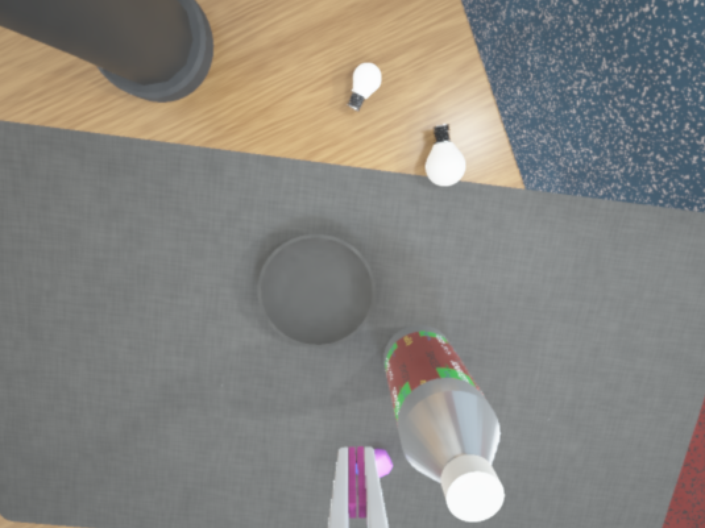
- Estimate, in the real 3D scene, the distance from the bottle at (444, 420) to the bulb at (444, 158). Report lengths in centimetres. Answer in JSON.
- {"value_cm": 18.7}
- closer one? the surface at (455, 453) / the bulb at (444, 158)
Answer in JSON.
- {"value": "surface at (455, 453)"}
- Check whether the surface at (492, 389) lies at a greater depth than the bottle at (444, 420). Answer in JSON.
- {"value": true}
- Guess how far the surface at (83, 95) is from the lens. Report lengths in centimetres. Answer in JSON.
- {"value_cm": 30.9}
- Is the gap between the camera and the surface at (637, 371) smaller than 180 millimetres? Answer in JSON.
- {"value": false}
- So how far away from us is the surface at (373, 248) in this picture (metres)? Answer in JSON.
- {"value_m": 0.340}
